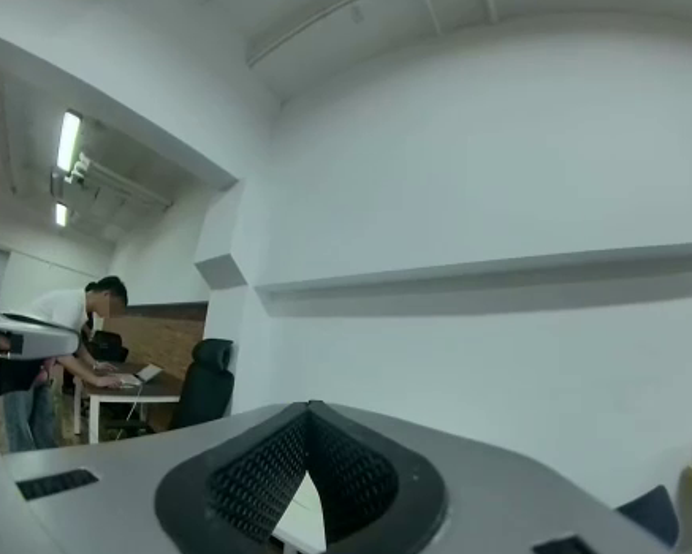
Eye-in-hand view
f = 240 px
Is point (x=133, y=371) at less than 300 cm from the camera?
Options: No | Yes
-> Yes
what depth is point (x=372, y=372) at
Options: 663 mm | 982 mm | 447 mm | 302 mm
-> 982 mm
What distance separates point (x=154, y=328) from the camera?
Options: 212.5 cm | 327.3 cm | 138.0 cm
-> 212.5 cm
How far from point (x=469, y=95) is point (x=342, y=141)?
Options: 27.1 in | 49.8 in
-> 27.1 in
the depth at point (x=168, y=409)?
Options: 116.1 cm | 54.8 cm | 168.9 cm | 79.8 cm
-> 168.9 cm
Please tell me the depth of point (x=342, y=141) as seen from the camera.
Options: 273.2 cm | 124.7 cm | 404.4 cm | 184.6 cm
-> 124.7 cm
